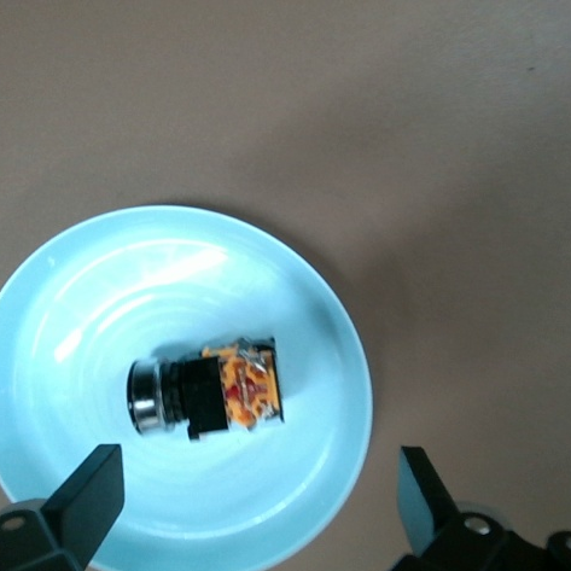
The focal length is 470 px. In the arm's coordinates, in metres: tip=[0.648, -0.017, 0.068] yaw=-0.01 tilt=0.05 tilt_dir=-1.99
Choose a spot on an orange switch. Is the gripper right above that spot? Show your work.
Orange switch: pixel (214, 390)
Spot straight below the gripper: (268, 423)
Offset right in the picture: about -0.023 m
Offset up in the picture: about 0.016 m
Picture right, in the arm's axes = (cos(yaw), sin(yaw)) = (cos(-0.01), sin(-0.01)) = (1.000, -0.010)
Picture up, in the arm's axes = (-sin(yaw), cos(yaw)) = (0.010, 1.000)
Move = offset right * picture right + offset up * picture up = -0.023 * (1.000, -0.010) + 0.016 * (0.010, 1.000) = (-0.023, 0.016) m
New position = tip + move = (0.648, -0.017) + (-0.023, 0.016) = (0.625, -0.001) m
Distance to move = sqrt((-0.023)^2 + 0.016^2) = 0.028 m
Lined up (within 0.02 m)? 0.028 >= 0.02, so no
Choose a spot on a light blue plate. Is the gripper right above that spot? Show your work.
Light blue plate: pixel (33, 314)
Spot straight below the gripper: (268, 423)
Offset right in the picture: about -0.110 m
Offset up in the picture: about 0.048 m
Picture right, in the arm's axes = (cos(yaw), sin(yaw)) = (cos(-0.01), sin(-0.01)) = (1.000, -0.010)
Picture up, in the arm's axes = (-sin(yaw), cos(yaw)) = (0.010, 1.000)
Move = offset right * picture right + offset up * picture up = -0.110 * (1.000, -0.010) + 0.048 * (0.010, 1.000) = (-0.110, 0.049) m
New position = tip + move = (0.648, -0.017) + (-0.110, 0.049) = (0.538, 0.032) m
Distance to move = sqrt((-0.110)^2 + 0.049^2) = 0.120 m
Lined up (within 0.02 m)? 0.120 >= 0.02, so no
